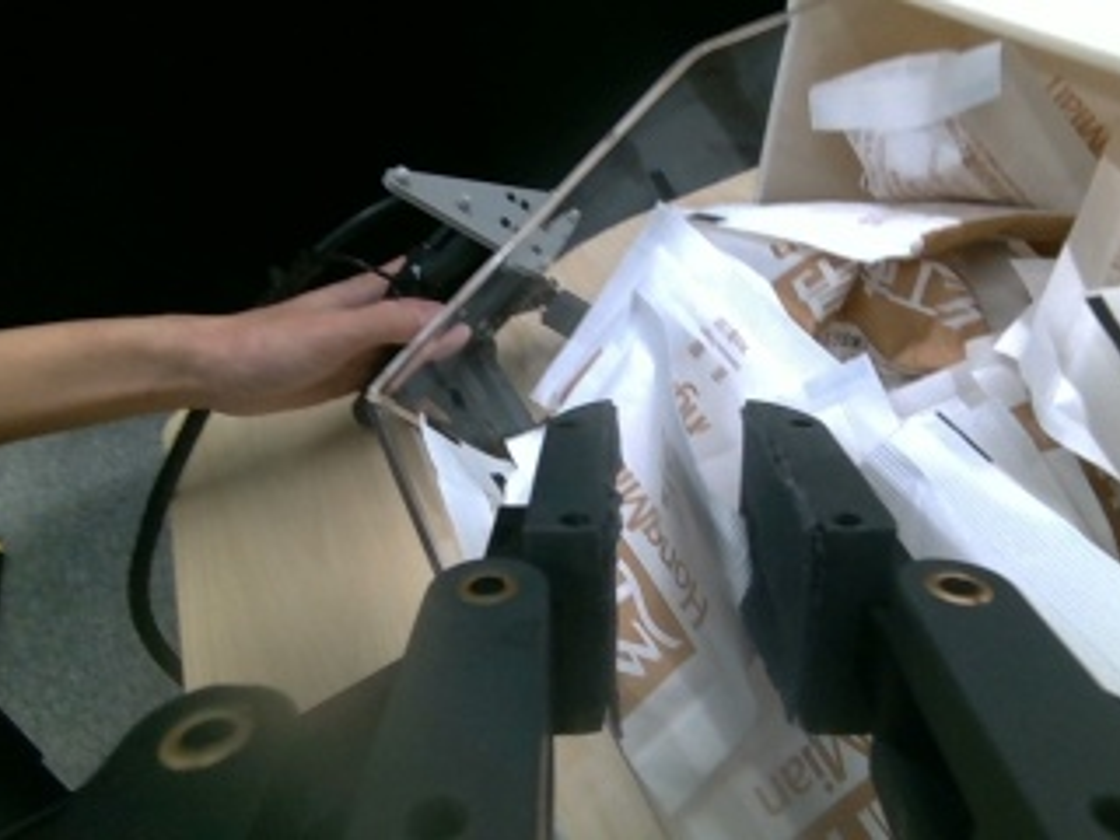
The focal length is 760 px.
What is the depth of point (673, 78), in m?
0.143
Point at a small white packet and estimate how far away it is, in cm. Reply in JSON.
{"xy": [946, 117], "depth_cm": 13.1}
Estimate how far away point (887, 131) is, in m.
0.143
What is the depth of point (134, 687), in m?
1.154
